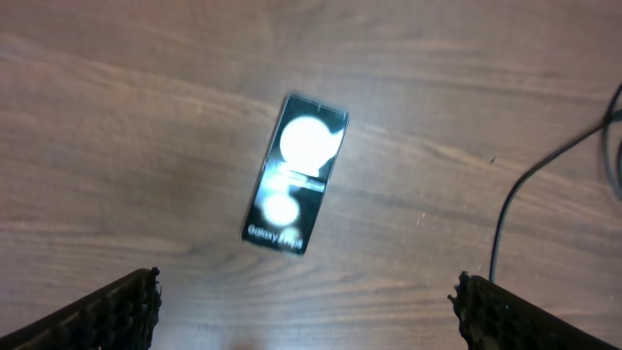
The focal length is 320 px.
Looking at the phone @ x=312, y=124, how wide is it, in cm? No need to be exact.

7 centimeters

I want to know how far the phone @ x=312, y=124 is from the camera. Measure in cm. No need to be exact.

33 centimeters

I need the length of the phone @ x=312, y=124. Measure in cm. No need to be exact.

16 centimeters

